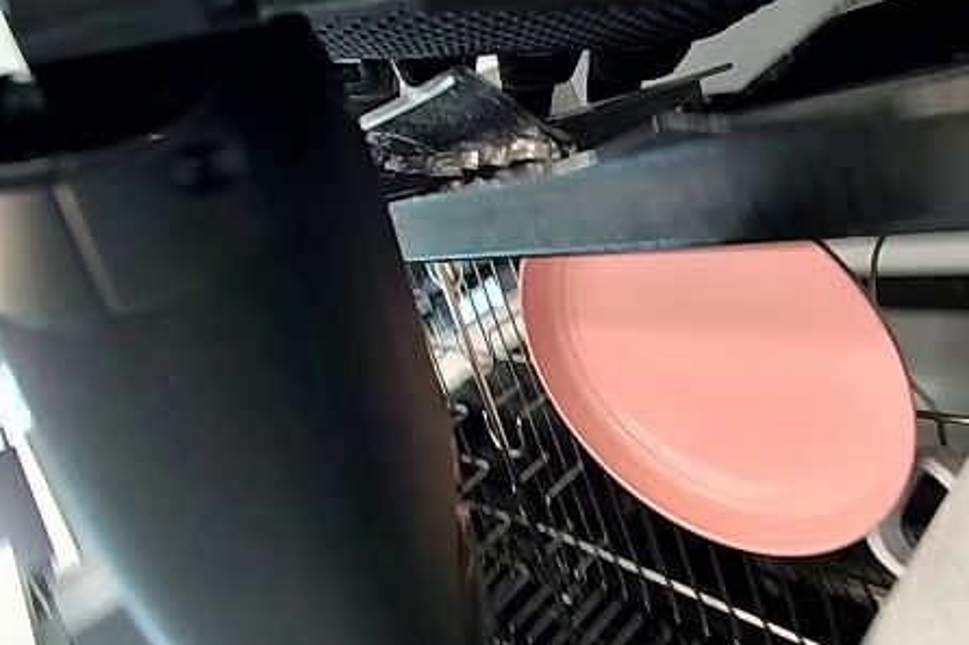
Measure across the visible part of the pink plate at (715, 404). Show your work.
Physical size ≈ 16.7 cm
Edge pixels: (561, 414), (908, 392)
Apparent size = √((908 - 561)² + (414 - 392)²) = 348 px
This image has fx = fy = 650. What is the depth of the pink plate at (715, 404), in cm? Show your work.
Distance from the camera = focal length × physical size / apparent size = 650 × 16.7 / 348 = 31.2 cm
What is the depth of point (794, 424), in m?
0.296
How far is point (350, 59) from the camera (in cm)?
9.0
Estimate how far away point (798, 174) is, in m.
0.089
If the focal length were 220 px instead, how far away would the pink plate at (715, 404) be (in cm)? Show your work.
Distance from the camera = focal length × physical size / apparent size = 220 × 16.7 / 348 = 10.6 cm
